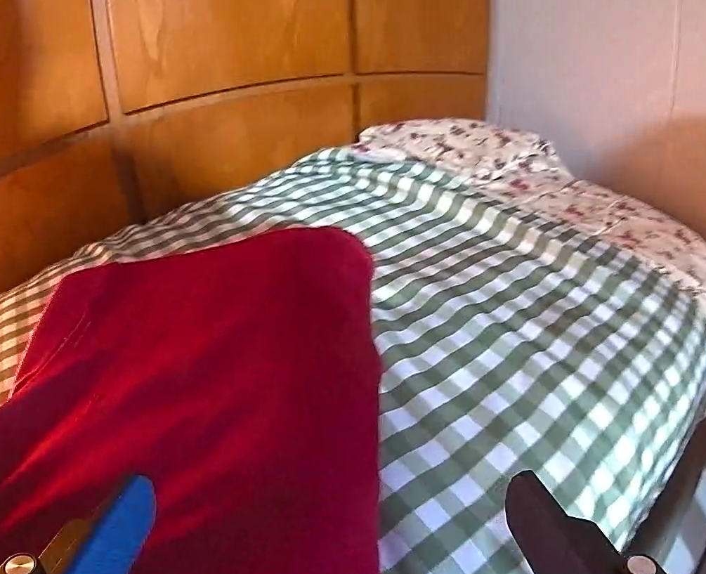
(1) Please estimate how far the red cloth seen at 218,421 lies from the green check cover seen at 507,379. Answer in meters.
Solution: Somewhere around 0.191 meters.
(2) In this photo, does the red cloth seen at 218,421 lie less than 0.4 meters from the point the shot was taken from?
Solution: yep
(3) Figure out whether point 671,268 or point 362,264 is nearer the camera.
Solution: I'd say point 362,264.
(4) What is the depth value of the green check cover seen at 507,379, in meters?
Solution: It's roughly 0.276 meters from the lens.
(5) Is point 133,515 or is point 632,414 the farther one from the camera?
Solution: It's point 632,414.
